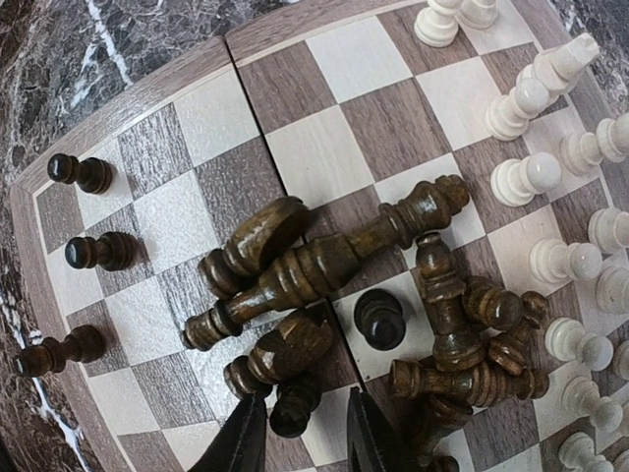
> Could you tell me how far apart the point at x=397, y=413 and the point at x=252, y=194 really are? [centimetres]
9.3cm
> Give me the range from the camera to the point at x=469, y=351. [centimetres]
8.7cm
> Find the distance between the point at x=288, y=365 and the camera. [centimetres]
9.6cm
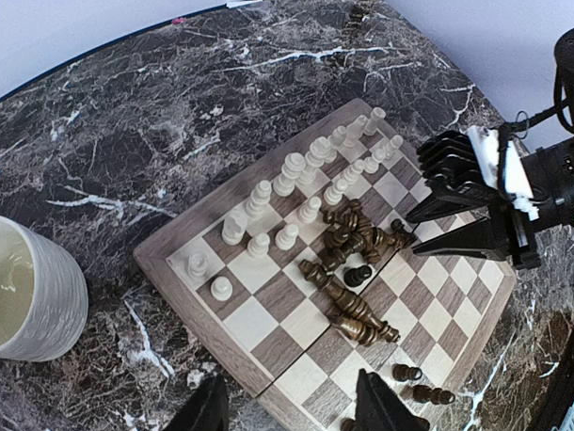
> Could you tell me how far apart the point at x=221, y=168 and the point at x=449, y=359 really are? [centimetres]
28.0cm
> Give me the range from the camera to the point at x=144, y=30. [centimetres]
36.3cm
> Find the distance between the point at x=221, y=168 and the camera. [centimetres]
29.9cm
